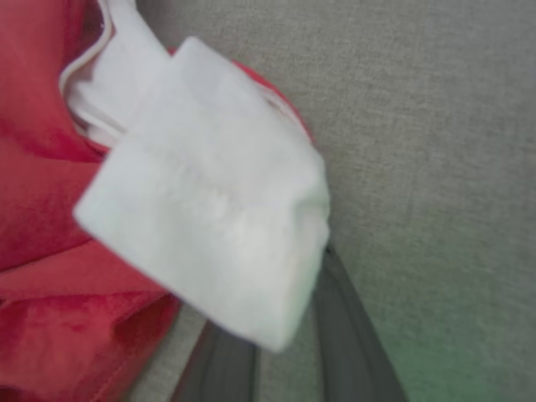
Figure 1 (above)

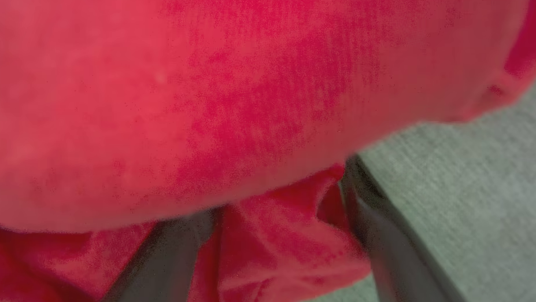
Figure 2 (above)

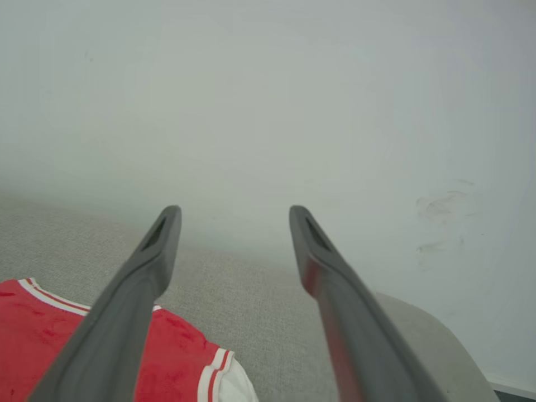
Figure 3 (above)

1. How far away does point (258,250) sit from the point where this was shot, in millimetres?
640
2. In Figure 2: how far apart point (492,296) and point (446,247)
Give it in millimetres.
28
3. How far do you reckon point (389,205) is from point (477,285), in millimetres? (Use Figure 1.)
39
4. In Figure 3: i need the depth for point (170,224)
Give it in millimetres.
94
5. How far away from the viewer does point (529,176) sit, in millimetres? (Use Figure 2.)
83
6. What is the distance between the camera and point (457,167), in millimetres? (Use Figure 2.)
85
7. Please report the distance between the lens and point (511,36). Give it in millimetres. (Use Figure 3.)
459
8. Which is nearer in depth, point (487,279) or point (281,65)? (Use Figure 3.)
point (281,65)
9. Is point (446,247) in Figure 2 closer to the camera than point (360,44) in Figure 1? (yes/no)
yes
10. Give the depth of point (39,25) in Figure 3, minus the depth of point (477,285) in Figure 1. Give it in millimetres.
406
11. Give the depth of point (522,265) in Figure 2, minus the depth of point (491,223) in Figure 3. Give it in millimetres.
-482
